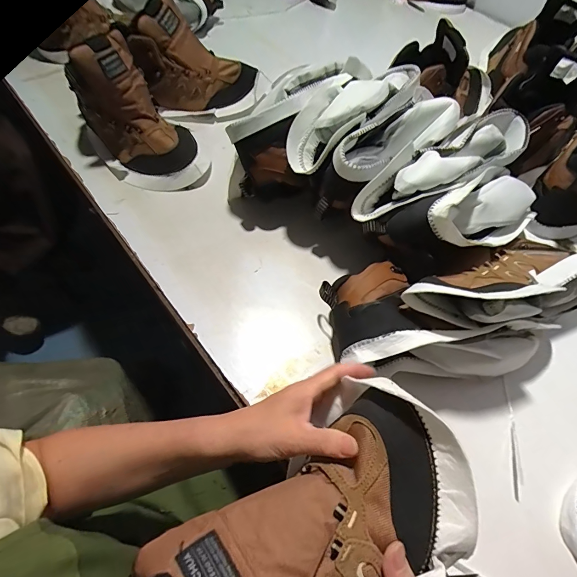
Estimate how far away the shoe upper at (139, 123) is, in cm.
61.0
